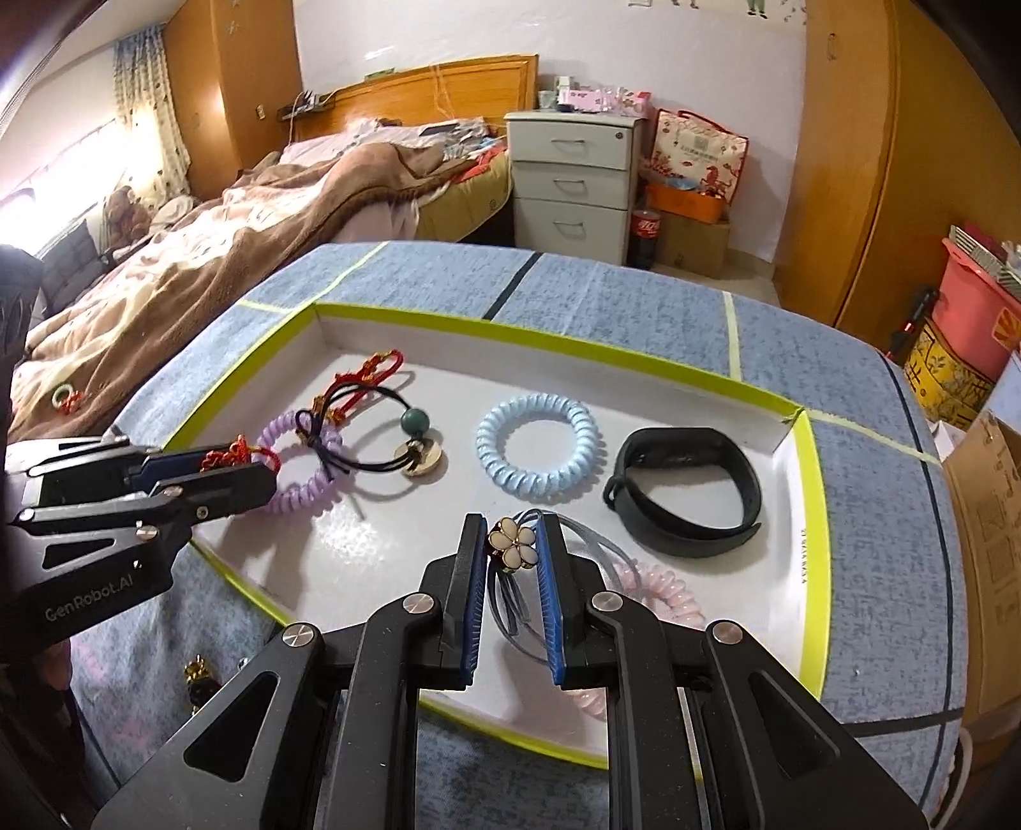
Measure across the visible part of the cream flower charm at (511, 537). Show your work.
Physical size ≈ 1.6 cm
Endpoints: (507, 517), (518, 569)
Apparent size = √((518 - 507)² + (569 - 517)²) = 53 px
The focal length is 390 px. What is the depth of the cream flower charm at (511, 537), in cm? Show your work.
Distance from the camera = focal length × physical size / apparent size = 390 × 1.6 / 53 = 11.8 cm
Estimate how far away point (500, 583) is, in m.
0.116
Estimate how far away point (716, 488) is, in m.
0.150
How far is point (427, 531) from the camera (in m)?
0.145
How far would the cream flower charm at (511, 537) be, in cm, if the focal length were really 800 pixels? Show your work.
Distance from the camera = focal length × physical size / apparent size = 800 × 1.6 / 53 = 24.2 cm
